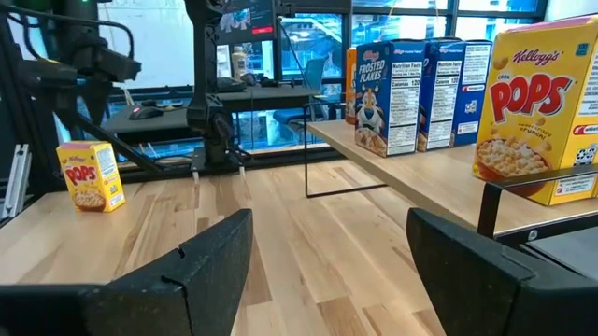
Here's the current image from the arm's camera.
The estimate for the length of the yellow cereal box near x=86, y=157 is 13.1 cm.
